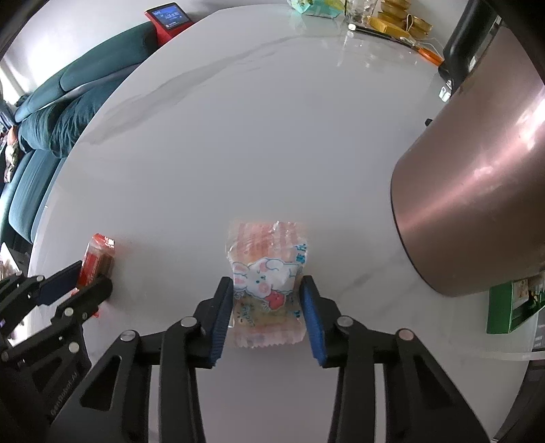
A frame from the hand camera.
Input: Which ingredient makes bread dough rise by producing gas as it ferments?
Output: Yeast
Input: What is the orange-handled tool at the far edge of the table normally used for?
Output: Cutting things
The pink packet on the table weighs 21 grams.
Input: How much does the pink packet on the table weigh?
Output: The pink packet weighs 21 grams.
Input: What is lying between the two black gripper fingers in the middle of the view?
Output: A small pink printed packet
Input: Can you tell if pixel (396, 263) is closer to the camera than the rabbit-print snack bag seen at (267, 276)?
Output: no
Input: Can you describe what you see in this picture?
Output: Black gripper fingers are on either side of a small pink printed packet on a pale table, with a large shiny brownish-pink object on the right, a small red item at the left and a teal sofa in the background.
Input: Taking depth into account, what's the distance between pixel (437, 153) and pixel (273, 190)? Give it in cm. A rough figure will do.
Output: 11 centimetres
